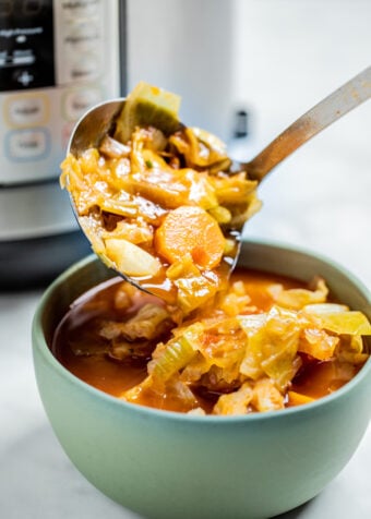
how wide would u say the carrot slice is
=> 1.0 inches
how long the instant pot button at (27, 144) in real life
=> 0.9 inches
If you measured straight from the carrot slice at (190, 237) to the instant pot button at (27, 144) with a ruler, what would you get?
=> 4.8 inches
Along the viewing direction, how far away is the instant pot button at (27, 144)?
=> 29.6 inches
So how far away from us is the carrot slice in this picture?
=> 26.5 inches
